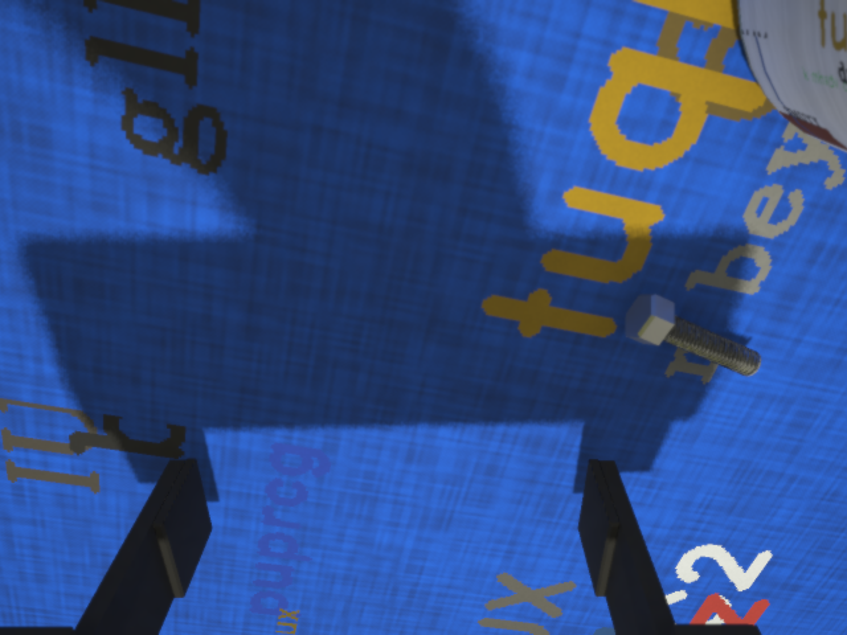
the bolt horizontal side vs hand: Right.
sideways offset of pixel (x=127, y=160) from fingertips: Left by 4.6 cm.
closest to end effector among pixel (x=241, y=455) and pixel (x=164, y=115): Pixel (x=241, y=455).
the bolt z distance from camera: 12.2 cm.
